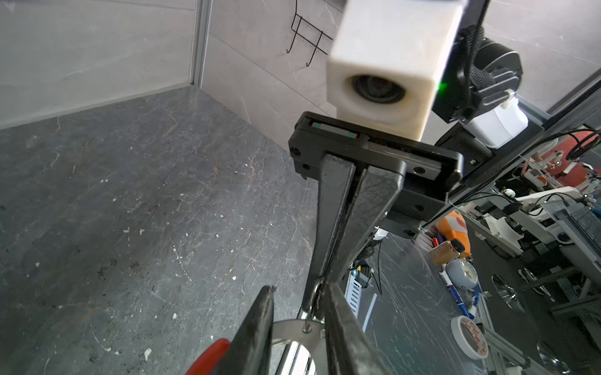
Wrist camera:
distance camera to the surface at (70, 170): 0.43 metres
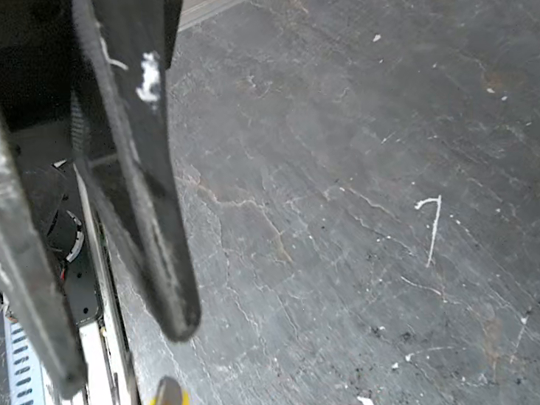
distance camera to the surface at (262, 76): 0.63 metres
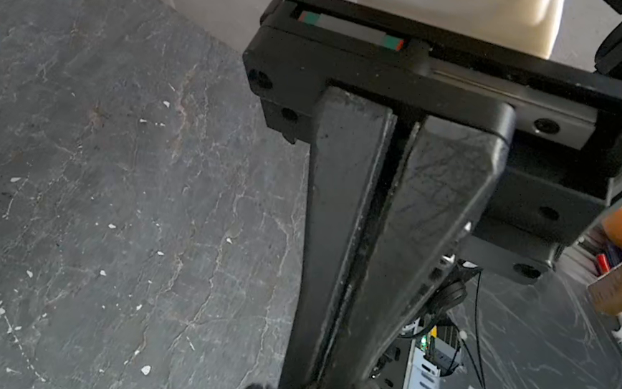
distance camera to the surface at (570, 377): 0.67 metres
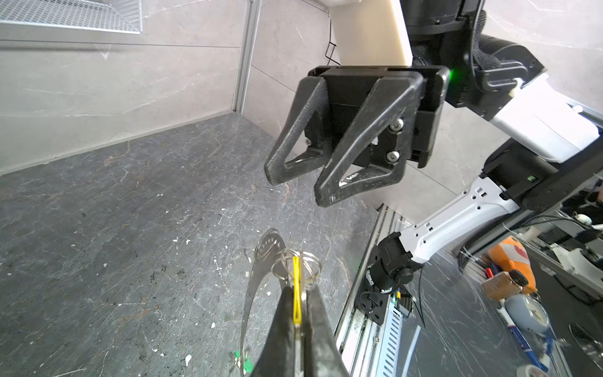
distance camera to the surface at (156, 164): 0.57 metres
